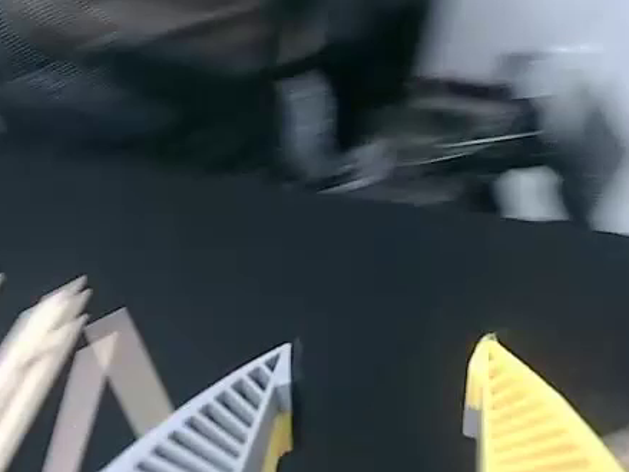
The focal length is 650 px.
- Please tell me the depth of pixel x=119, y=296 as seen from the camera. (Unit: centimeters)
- That's 40.7 centimeters.
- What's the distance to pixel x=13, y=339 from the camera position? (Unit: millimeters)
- The camera is 379 millimeters from pixel x=13, y=339.
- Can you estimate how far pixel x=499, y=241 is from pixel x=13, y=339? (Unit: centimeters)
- That's roughly 33.3 centimeters.
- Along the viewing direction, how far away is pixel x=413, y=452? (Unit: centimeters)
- 37.2 centimeters from the camera.
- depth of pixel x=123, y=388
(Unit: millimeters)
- Roughly 370 millimeters.
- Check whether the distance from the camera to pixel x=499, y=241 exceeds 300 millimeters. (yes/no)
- Yes
